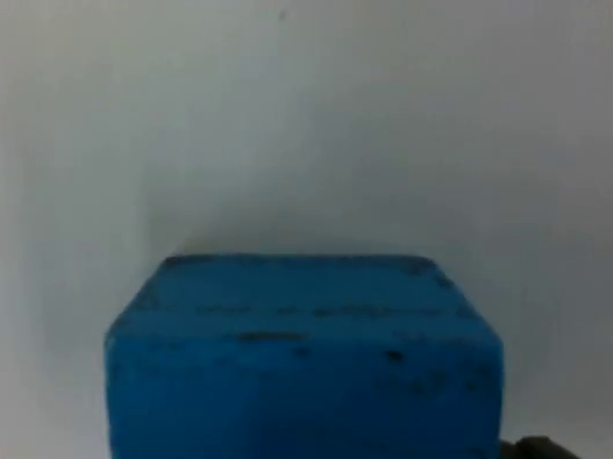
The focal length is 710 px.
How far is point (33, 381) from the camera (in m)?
0.148
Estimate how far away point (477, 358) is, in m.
0.086
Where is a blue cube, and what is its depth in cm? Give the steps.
Position in the image: (304, 406)
Edge pixels: (107, 406), (500, 406)
Apparent size = 500 - 107 = 393 px
Physical size ~ 4.9 cm
Distance = focal length * physical size / apparent size = 710 * 4.9 / 393 = 8.9 cm
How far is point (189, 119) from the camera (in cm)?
12.9
